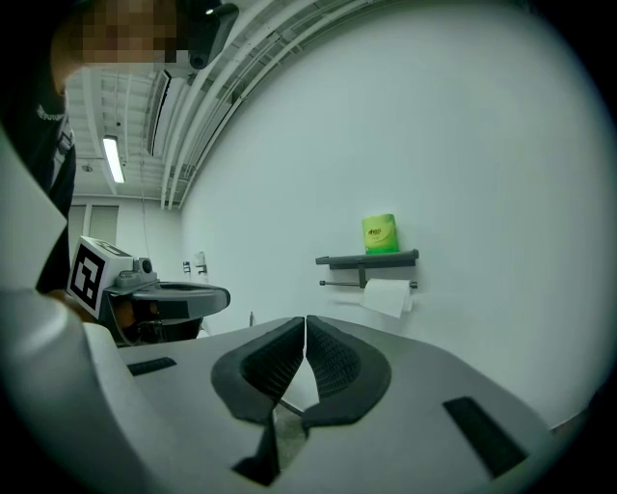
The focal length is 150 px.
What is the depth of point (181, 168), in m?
1.70
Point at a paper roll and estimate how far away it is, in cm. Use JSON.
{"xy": [388, 297], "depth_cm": 32.3}
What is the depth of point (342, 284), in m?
0.43
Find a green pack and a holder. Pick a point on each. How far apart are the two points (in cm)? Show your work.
Green pack: pixel (379, 233), depth ≈ 34.8 cm
Holder: pixel (366, 260), depth ≈ 35.9 cm
Gap across the image ≈ 7.3 cm
Depth gap = 35.9 - 34.8 = 1.1 cm
Straight-line distance = √(gap across the image² + depth gap²) = √(7.3² + 1.1²) = 7.4 cm
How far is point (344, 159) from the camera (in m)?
0.49
